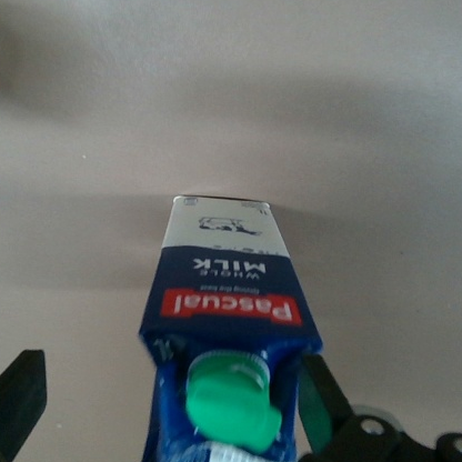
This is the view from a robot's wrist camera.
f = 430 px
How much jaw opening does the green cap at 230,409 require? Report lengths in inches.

1.2 in

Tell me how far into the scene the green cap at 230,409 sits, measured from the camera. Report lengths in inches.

6.2 in

